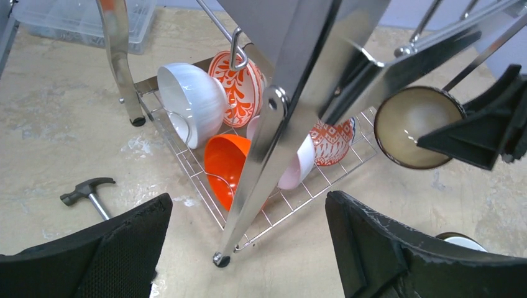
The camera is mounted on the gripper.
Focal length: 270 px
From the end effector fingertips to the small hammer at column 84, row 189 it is 13 inches.
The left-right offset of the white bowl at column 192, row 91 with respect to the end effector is 3 inches to the left.
